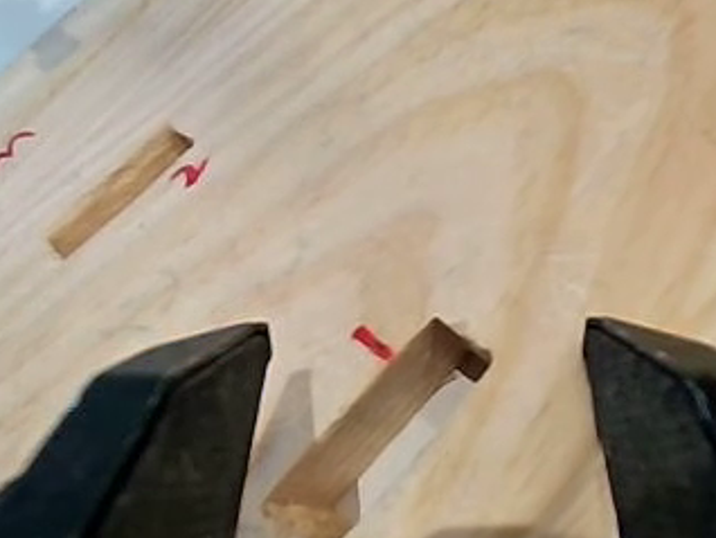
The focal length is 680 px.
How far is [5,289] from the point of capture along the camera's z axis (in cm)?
18.2

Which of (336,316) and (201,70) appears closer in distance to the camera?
(336,316)

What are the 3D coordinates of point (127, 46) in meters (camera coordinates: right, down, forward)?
(-0.072, -0.071, 0.230)

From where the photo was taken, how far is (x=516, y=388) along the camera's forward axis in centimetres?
9.9

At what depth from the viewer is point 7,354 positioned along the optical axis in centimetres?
16.5

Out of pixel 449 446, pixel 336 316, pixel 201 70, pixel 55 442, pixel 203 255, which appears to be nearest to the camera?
pixel 55 442

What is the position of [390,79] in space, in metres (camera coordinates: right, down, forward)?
(0.007, -0.042, 0.152)

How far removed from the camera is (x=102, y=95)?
0.715ft

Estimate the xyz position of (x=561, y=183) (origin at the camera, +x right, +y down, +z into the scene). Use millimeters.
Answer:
(35, -15, 114)

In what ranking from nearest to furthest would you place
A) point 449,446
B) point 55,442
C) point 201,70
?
point 55,442 < point 449,446 < point 201,70

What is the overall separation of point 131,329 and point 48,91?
12.5 cm

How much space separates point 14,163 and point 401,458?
16.7 centimetres

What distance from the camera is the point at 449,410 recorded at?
112 mm

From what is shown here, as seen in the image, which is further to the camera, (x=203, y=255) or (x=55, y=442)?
(x=203, y=255)

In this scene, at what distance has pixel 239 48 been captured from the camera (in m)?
0.194

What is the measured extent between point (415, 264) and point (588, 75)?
0.157 ft

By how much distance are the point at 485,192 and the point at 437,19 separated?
0.055 m

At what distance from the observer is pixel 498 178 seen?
0.396 feet

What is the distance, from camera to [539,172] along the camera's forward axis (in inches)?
4.63

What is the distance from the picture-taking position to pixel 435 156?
5.18 inches

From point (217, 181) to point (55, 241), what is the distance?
5.0cm

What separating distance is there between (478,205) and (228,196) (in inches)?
2.48

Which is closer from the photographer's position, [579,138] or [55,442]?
[55,442]
